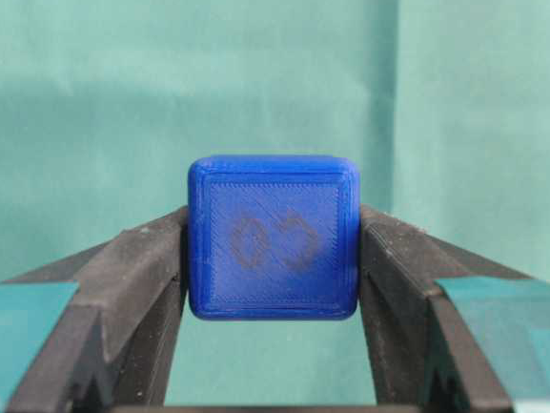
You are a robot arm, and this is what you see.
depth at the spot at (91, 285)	9.9 cm
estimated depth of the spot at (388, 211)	31.8 cm
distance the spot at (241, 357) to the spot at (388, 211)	10.6 cm
